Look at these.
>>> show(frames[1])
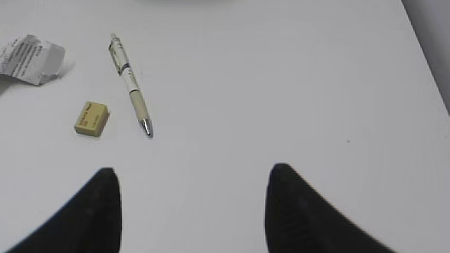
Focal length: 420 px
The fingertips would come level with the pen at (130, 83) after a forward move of 30.9 cm.
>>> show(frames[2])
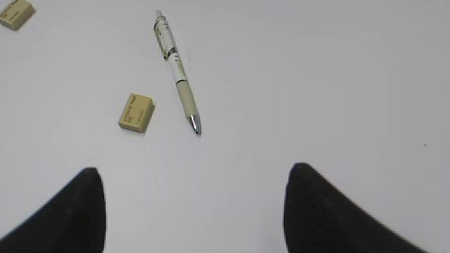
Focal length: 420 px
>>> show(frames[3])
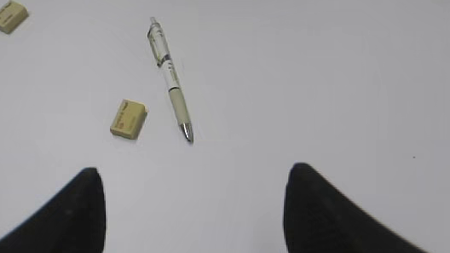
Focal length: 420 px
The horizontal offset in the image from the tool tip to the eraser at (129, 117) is 5.5 cm to the left.
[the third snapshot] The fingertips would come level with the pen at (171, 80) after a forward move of 27.2 cm.
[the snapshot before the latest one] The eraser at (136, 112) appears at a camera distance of 37.1 cm.
